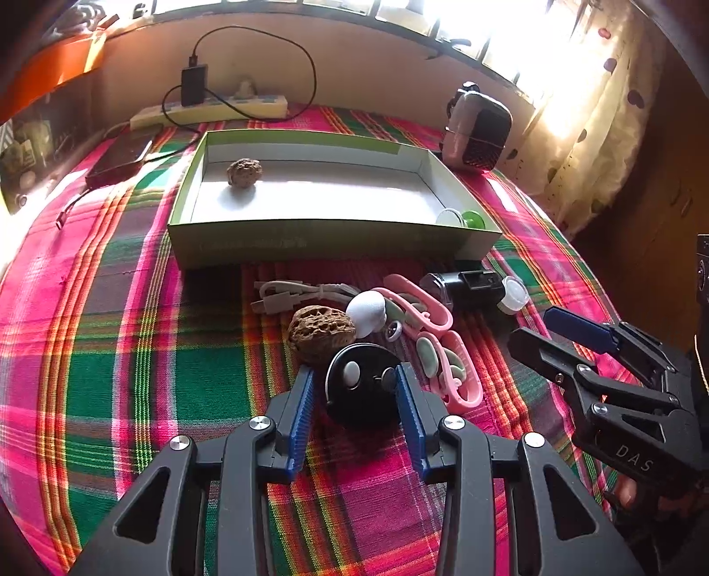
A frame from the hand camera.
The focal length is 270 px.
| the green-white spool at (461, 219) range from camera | 192 mm |
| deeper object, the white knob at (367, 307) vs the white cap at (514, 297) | the white cap |
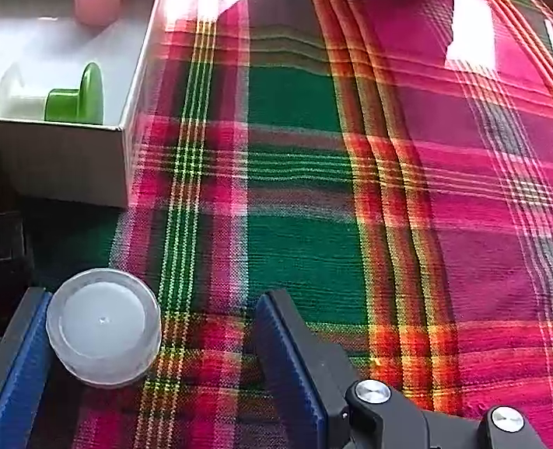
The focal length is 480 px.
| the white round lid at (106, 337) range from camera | 102 mm |
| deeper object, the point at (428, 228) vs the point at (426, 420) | the point at (428, 228) |
